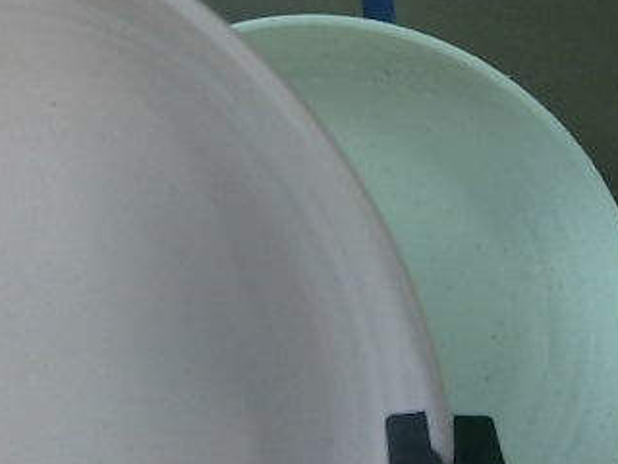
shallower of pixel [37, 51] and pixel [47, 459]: pixel [37, 51]
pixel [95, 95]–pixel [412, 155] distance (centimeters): 11.5
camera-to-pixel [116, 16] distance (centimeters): 16.2
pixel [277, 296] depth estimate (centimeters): 17.5
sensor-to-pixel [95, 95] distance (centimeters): 17.4
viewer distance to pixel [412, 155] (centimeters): 26.4
